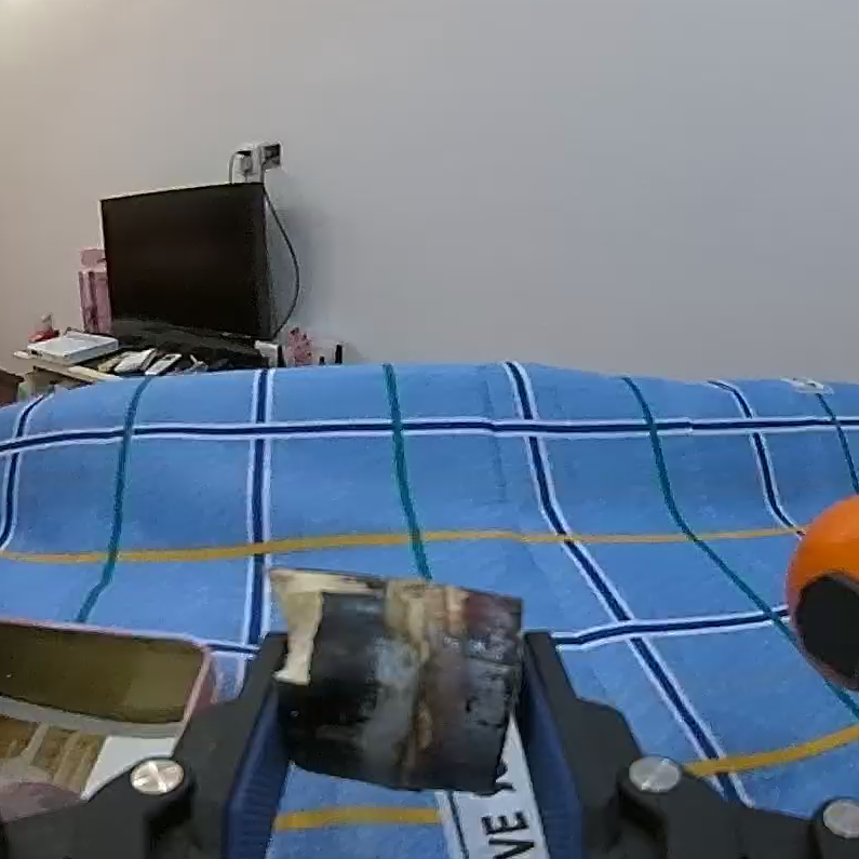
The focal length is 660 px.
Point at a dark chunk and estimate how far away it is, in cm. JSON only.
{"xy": [400, 682], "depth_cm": 9.8}
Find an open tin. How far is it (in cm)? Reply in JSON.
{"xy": [14, 654], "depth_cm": 20.2}
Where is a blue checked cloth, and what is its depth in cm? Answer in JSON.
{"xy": [535, 482], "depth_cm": 36.7}
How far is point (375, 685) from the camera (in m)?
0.098
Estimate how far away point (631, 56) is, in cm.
110.6
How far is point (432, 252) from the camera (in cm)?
152.9
